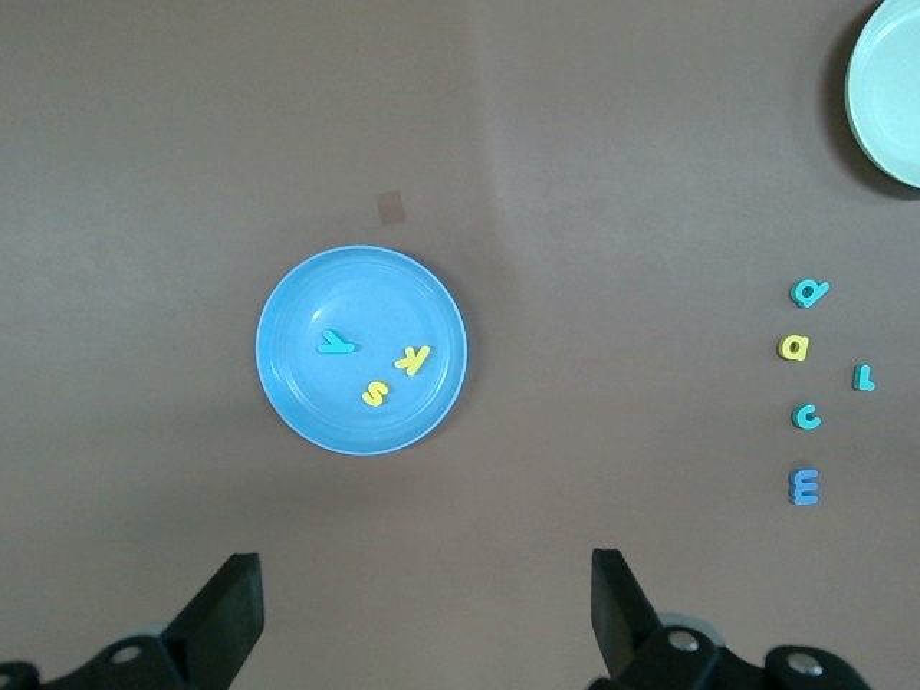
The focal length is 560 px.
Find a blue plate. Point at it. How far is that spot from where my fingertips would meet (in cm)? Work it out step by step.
Where the fingertips would meet: pixel (429, 561), depth ≈ 16.4 cm
Blue plate: pixel (339, 322), depth ≈ 53.7 cm
Forward = object depth − fingertip depth = 53.7 − 16.4 = 37.3 cm
Right of the fingertips ≈ -11.0 cm
Down from the fingertips ≈ -9.0 cm
Distance = √(forward² + right² + down²) = √(37.3² + (-11.0)² + (-9.0)²) = 39.9 cm
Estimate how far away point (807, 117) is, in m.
0.527
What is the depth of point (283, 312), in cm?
52.5
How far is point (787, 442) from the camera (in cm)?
56.0
